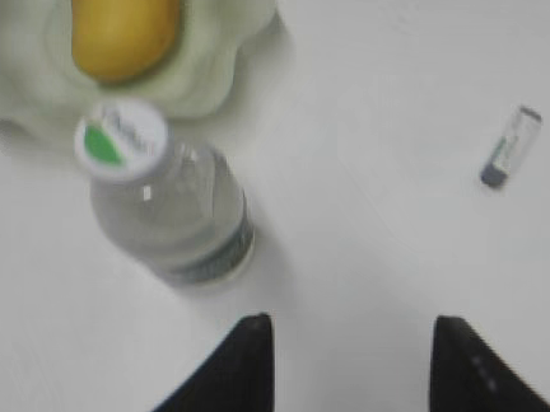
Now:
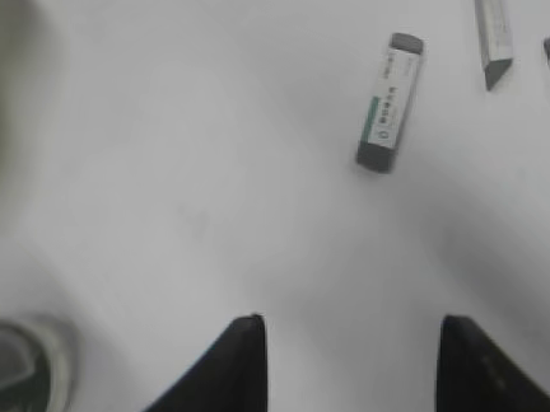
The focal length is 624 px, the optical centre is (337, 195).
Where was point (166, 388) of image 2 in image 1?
[309, 289]
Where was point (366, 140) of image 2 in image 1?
[492, 163]
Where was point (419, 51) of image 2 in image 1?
[539, 120]
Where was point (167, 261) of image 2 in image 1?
[332, 204]
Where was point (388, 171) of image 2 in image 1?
[501, 189]
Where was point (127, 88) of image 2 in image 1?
[335, 89]
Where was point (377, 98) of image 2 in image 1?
[505, 139]
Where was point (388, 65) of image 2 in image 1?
[517, 122]
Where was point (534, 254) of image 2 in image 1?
out of view
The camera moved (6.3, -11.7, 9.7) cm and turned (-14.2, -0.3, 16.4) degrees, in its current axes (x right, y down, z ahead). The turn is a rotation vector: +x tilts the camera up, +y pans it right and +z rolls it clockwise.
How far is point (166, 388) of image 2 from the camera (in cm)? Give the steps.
Match in image 1: (309, 289)
Lens distortion: small
Without the rotation = (309, 289) rotated by (14.2, 0.3, -16.4) degrees = (318, 139)
Shift in y = 139 - 388 = -249 px
Pixels from centre = 139 - 195 = -56 px
Depth = (focal length × move down - pixels from centre × move ahead) / shift = (624 × (-11.7) - (-56) × 9.7) / (-249) = (-7300.8 - (-543.2)) / (-249) = -6757.6 / (-249) = 27.1 cm
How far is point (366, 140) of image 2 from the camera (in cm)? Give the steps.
Match in image 1: (492, 163)
Lens distortion: small
Without the rotation = (492, 163) rotated by (14.2, 0.3, -16.4) degrees = (465, -42)
Shift in y = -42 - 140 = -182 px
Pixels from centre = -42 - 195 = -237 px
Depth = (focal length × move down - pixels from centre × move ahead) / shift = (624 × (-11.7) - (-237) × 9.7) / (-182) = (-7300.8 - (-2298.9)) / (-182) = -5001.9 / (-182) = 27.5 cm
